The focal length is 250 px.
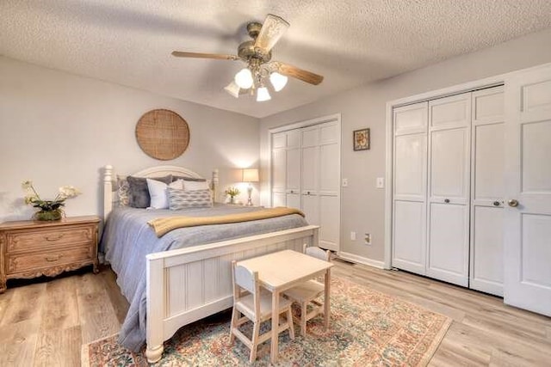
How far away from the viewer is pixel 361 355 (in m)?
1.55

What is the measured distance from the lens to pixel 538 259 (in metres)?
2.04

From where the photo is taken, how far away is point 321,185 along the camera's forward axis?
12.5ft

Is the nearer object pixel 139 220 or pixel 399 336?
pixel 399 336

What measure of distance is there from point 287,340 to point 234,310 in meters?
0.41

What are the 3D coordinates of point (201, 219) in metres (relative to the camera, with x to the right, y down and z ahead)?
(-0.55, 0.27, 1.87)

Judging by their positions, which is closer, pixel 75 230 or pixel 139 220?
pixel 139 220

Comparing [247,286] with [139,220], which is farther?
[139,220]

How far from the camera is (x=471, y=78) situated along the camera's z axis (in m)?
2.40

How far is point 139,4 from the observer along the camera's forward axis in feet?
5.74

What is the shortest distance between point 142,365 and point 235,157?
3389mm

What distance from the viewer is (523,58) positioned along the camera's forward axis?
2131mm

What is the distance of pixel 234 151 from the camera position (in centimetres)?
446

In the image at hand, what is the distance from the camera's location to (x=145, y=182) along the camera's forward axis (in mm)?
3170

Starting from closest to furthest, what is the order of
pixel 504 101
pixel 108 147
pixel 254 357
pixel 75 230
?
pixel 254 357
pixel 504 101
pixel 75 230
pixel 108 147

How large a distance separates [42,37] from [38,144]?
1173 mm

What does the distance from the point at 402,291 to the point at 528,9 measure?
2.45 metres

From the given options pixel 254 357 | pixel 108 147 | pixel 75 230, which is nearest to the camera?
pixel 254 357

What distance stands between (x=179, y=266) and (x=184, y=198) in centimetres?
150

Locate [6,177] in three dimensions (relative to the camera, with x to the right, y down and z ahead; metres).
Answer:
(-2.80, -0.06, 2.61)

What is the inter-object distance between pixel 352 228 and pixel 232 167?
2.27 meters

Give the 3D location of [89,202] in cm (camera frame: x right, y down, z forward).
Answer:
(-229, 23, 308)

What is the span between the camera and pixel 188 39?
7.23 feet
